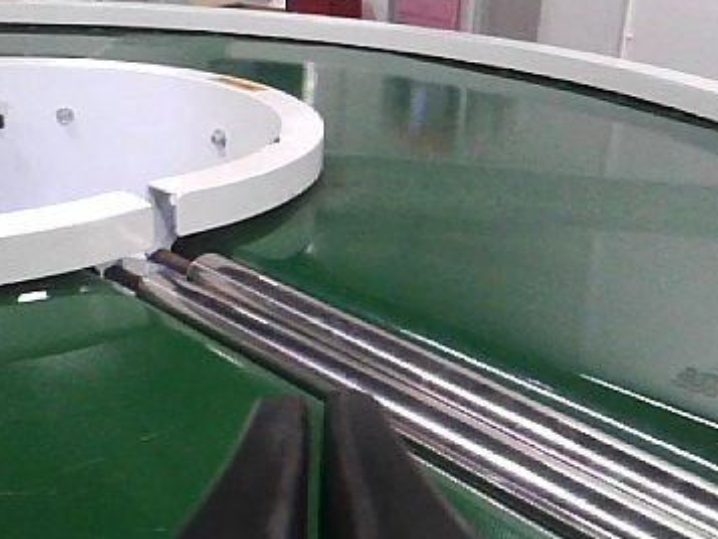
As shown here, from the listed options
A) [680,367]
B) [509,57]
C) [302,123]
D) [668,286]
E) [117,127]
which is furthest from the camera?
[509,57]

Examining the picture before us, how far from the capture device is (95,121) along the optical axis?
3.637ft

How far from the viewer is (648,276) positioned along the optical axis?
2.294 feet

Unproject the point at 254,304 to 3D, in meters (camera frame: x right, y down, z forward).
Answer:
(-0.065, 0.022, 0.621)

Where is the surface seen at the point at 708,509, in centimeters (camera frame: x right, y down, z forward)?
(15.1, 10.4, 44.7)

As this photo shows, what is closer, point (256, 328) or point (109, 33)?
point (256, 328)

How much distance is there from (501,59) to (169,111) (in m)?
0.547

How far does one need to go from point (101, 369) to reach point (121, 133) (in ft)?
2.075

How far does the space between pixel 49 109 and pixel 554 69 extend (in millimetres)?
672

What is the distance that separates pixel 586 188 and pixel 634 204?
5.2cm

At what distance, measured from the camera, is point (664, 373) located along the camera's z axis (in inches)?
22.19

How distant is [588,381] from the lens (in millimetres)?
550

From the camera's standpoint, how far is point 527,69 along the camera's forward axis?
139.0 cm

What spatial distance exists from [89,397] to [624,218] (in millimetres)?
484

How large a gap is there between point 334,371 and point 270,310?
0.084 m

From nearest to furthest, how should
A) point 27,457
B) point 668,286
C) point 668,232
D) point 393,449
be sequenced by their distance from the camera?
point 393,449, point 27,457, point 668,286, point 668,232

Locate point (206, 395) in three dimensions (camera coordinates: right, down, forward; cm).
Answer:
(-7.7, 6.4, 50.3)

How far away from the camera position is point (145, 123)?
3.587ft

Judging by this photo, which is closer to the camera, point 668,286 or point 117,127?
point 668,286

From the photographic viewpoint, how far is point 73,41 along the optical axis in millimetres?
1486

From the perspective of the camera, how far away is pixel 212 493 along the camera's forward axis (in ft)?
0.337

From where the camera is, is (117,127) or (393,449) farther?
(117,127)

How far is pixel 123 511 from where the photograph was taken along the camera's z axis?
0.413m
